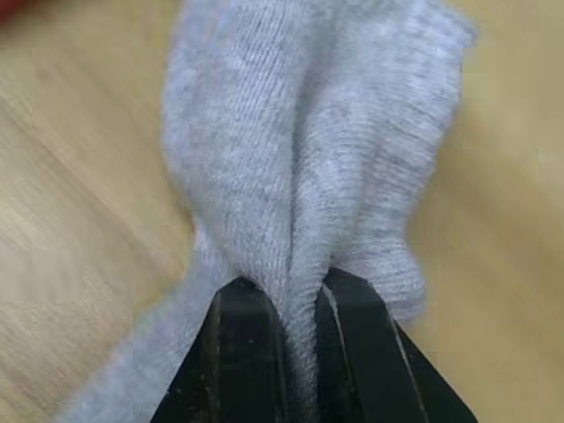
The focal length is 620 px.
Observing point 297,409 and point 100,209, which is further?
point 100,209

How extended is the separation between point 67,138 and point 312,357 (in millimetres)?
78

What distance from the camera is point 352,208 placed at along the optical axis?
0.103m

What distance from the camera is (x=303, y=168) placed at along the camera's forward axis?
10.2 cm

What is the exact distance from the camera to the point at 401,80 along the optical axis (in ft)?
0.372

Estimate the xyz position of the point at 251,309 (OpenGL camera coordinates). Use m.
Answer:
(-0.004, -0.013, -0.081)

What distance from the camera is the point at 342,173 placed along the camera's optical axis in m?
0.102

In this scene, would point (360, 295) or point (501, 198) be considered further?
point (501, 198)

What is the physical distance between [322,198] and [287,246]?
0.011 meters

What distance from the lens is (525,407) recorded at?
0.137m

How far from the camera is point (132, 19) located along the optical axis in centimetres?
14.3

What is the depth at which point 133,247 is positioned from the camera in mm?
128

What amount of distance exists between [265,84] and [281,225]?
23 millimetres

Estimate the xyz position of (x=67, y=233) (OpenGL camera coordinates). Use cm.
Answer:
(-4.5, -0.5, -12.6)

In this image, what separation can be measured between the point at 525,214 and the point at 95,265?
98mm

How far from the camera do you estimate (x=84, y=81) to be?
0.448 feet

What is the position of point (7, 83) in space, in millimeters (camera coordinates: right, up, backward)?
(-61, 29, -133)

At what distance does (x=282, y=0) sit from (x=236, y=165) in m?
0.029

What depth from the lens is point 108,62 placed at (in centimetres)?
13.9

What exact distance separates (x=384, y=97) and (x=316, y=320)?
0.045m
